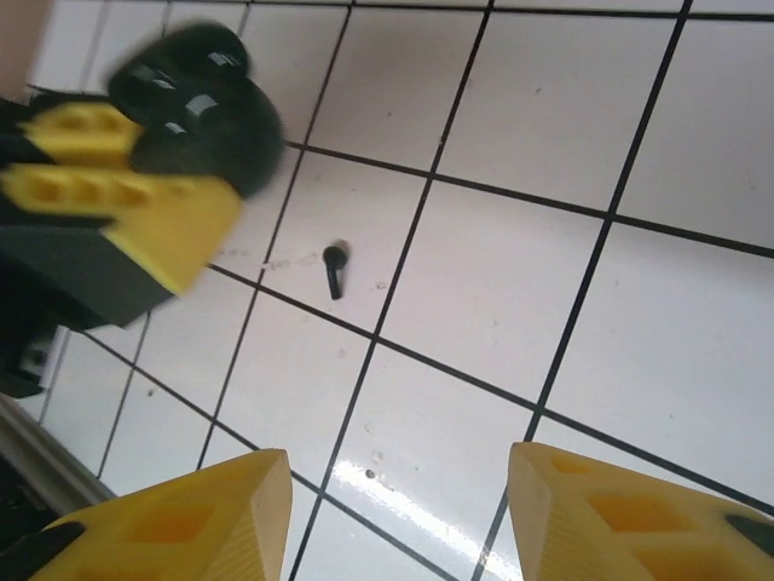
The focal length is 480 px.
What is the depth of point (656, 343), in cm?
21.5
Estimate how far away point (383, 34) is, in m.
0.304
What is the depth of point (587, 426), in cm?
22.5
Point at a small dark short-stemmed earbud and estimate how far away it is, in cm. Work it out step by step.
Position in the image: (334, 257)
Edge pixels: (335, 245), (335, 299)
Apparent size = 299 − 245 = 54 px
True size ≈ 3.4 cm
Distance from the camera = focal length × true size / apparent size = 480 × 3.4 / 54 = 30.2 cm
